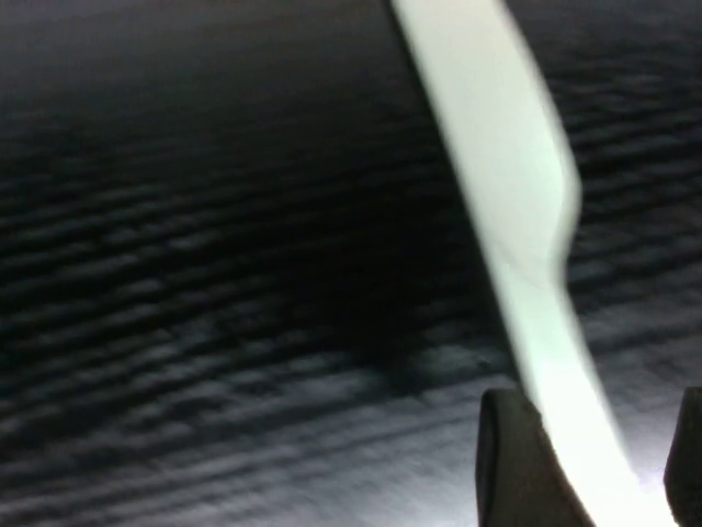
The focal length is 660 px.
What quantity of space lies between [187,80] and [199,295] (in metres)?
0.041

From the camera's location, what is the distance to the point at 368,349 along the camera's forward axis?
5.50 inches

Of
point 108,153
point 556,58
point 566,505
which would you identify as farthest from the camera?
point 556,58

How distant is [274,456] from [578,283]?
77mm

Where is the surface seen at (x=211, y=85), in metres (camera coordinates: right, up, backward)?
(-0.026, 0.036, -0.128)

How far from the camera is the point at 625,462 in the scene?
0.157 m

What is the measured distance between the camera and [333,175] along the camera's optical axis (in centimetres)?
13.5

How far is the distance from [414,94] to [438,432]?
0.072 m

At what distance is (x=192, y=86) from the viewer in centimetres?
12.7

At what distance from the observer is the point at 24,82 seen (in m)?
0.120

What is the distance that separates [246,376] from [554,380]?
2.74 inches

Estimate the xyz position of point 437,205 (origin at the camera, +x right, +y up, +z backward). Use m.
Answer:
(0.019, 0.014, -0.141)

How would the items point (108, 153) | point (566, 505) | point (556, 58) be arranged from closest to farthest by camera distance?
point (566, 505), point (108, 153), point (556, 58)

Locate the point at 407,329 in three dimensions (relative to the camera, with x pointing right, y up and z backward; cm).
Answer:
(1.3, -1.2, -14.1)

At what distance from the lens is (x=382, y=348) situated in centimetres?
14.0

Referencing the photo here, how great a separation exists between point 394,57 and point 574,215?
5.3cm

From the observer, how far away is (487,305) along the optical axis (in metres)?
0.145

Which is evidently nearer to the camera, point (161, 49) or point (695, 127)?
point (161, 49)

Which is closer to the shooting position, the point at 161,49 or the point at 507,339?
the point at 161,49

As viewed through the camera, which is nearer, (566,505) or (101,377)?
(566,505)

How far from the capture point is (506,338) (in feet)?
0.483

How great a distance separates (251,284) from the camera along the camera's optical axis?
13.3 cm
